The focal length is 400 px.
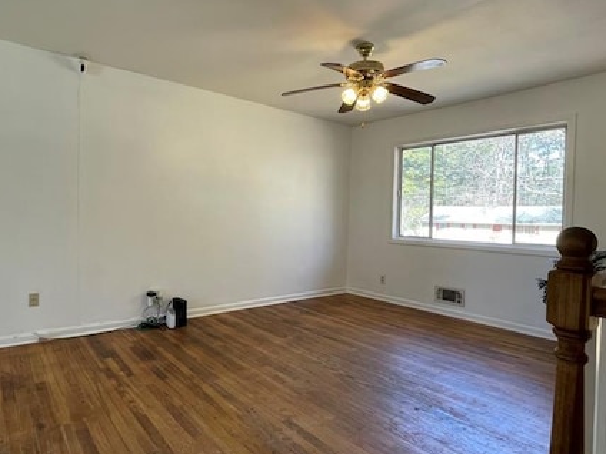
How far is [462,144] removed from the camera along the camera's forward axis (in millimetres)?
4855

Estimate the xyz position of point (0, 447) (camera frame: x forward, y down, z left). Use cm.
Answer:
(185, 109, 150)

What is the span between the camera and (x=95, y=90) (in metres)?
3.52

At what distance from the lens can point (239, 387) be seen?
2647 millimetres

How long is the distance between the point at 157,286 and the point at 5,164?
1751 mm

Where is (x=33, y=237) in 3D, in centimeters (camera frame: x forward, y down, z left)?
(324, 9, 233)

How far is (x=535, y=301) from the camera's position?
417cm

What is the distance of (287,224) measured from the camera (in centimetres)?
524

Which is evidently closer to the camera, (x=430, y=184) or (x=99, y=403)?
(x=99, y=403)

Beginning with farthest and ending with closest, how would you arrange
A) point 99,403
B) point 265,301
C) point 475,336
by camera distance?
point 265,301
point 475,336
point 99,403

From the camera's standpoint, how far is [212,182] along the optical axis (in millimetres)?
4426

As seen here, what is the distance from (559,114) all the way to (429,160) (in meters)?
1.46

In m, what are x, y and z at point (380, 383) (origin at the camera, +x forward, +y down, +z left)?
(2.85, 1.10, -0.54)

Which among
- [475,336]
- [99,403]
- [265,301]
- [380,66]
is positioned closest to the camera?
[99,403]

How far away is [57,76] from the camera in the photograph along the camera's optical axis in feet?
10.9

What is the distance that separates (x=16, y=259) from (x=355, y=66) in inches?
124

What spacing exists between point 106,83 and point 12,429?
291cm

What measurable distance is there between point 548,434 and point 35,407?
2.93 meters

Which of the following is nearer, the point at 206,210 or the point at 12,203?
the point at 12,203

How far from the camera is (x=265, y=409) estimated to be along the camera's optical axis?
2.38 meters

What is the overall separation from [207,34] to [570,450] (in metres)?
3.07

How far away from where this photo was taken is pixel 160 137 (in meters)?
3.99

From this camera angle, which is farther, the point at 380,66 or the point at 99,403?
the point at 380,66
